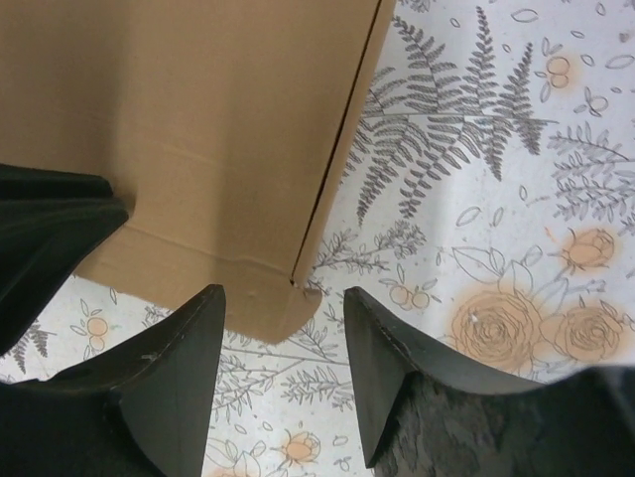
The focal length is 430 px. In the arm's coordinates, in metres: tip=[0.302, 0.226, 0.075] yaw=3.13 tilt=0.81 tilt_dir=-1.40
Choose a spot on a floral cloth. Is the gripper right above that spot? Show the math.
Floral cloth: at (514, 229)
Where the gripper would land: (302, 278)
Error right in the image ≈ 0.096 m
Error up in the image ≈ 0.020 m
Image right, in the arm's axes = (cos(yaw), sin(yaw)) = (cos(3.13), sin(3.13)) = (-1.000, 0.012)
Image up, in the arm's axes = (-sin(yaw), cos(yaw)) = (-0.012, -1.000)
Move = error right · image right + error up · image up = 0.096 · (-1.000, 0.012) + 0.020 · (-0.012, -1.000) = (-0.096, -0.019) m
Target = tip + move = (0.302, 0.226) + (-0.096, -0.019) = (0.206, 0.207) m
Distance to move = √((-0.096)² + (-0.019)²) = 0.098 m
Lined up (within 0.02 m)? 0.098 ≥ 0.02, so no
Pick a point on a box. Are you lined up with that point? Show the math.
Box: at (190, 98)
Where the gripper would land: (302, 278)
Error right in the image ≈ -0.049 m
Error up in the image ≈ 0.079 m
Image right, in the arm's axes = (cos(yaw), sin(yaw)) = (cos(3.13), sin(3.13)) = (-1.000, 0.012)
Image up, in the arm's axes = (-sin(yaw), cos(yaw)) = (-0.012, -1.000)
Move = error right · image right + error up · image up = -0.049 · (-1.000, 0.012) + 0.079 · (-0.012, -1.000) = (0.048, -0.080) m
Target = tip + move = (0.302, 0.226) + (0.048, -0.080) = (0.350, 0.146) m
Distance to move = √(0.048² + (-0.080)²) = 0.093 m
Lined up (within 0.02 m)? 0.093 ≥ 0.02, so no
